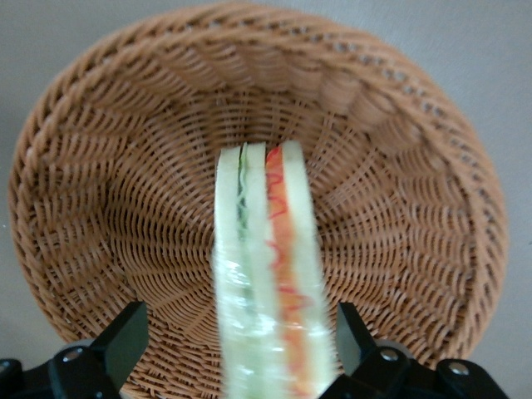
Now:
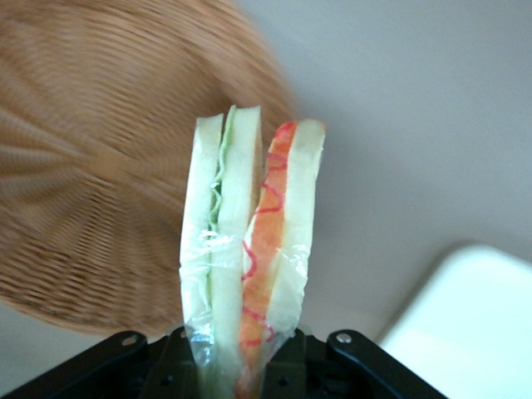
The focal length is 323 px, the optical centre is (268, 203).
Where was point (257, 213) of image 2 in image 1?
moved
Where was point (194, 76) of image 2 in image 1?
[382, 193]
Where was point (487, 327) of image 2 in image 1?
out of view
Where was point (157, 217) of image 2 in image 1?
hidden
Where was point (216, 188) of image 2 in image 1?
moved
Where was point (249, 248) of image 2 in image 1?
moved
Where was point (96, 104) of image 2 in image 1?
hidden
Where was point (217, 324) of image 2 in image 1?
moved
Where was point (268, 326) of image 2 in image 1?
moved
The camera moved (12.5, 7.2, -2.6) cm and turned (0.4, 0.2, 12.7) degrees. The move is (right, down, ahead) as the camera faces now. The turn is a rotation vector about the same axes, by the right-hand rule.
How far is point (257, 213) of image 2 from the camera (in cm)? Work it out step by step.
Match in image 1: it moved, so can't triangulate
Depth ≈ 10.4 cm
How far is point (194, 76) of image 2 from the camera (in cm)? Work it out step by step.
Match in image 1: (382, 193)
Lens distortion: small
Corrected for the turn = (382, 193) rotated by (-0.4, -0.2, -12.7) degrees = (376, 171)
Shift in x = 376 - 194 = 182 px
Pixels from centre = 376 - 268 = 108 px
Depth = (focal length * move right - pixels from centre * move ahead) / shift = (323 * 12.5 - 108 * (-2.6)) / 182 = (4037.5 - (-280.8)) / 182 = 4318.3 / 182 = 23.7 cm
